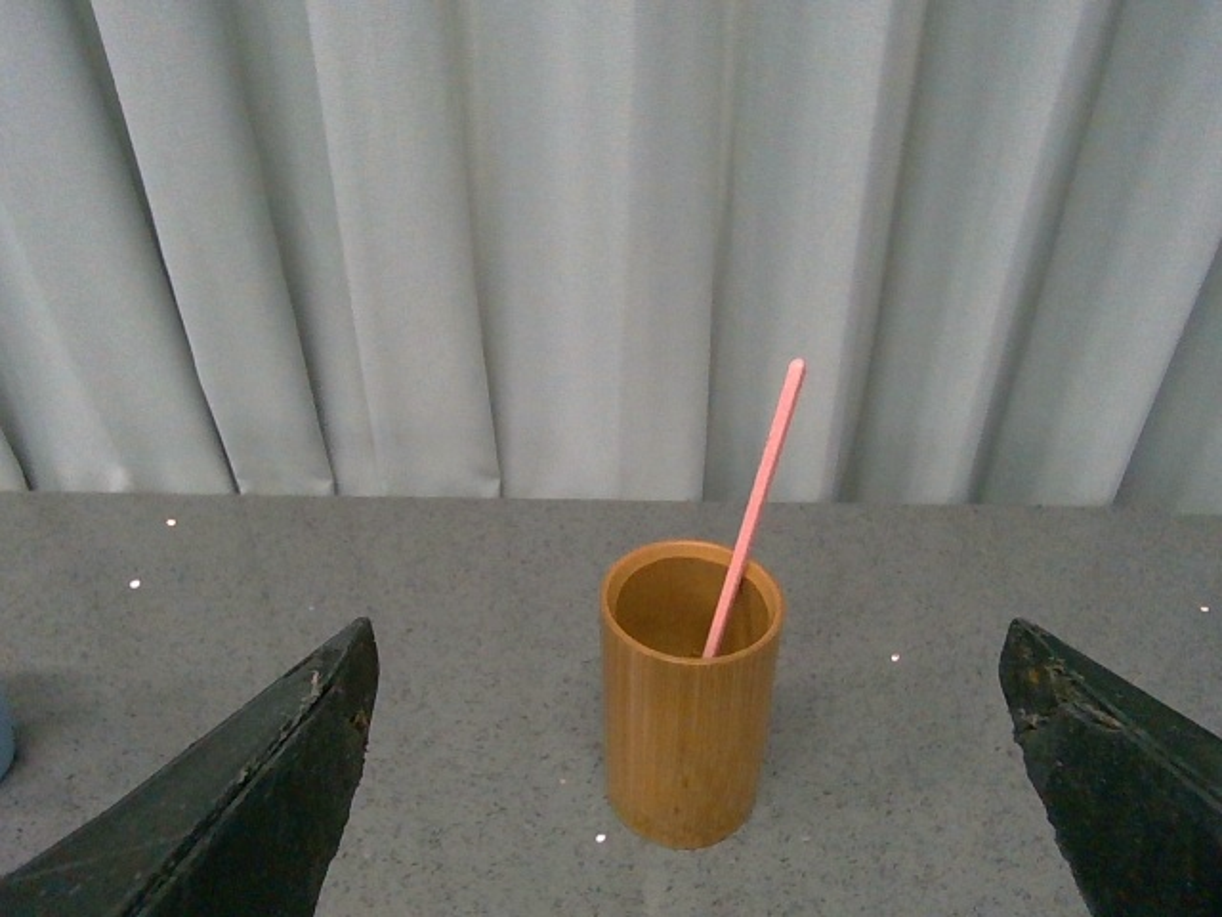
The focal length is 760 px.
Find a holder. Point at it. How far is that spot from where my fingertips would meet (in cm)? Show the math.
Where the fingertips would meet: at (671, 638), depth ≈ 10.0 cm
Holder: at (688, 723), depth ≈ 32.6 cm
Forward = object depth - fingertip depth = 32.6 - 10.0 = 22.6 cm
Right of the fingertips ≈ 2.5 cm
Down from the fingertips ≈ 8.7 cm
Straight-line distance = √(forward² + right² + down²) = √(22.6² + 2.5² + 8.7²) = 24.3 cm
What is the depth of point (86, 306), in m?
0.56
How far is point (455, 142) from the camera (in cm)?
50.1
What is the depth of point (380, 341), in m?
0.56
